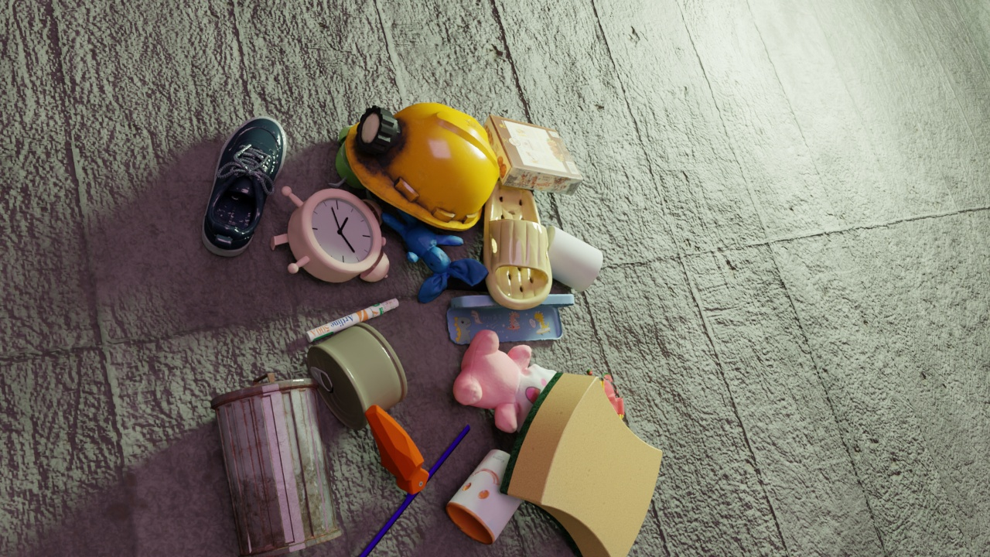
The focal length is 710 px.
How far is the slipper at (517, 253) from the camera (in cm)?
112.5
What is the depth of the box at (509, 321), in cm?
113.3
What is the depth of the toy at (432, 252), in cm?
108.3
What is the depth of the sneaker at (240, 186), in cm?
99.7
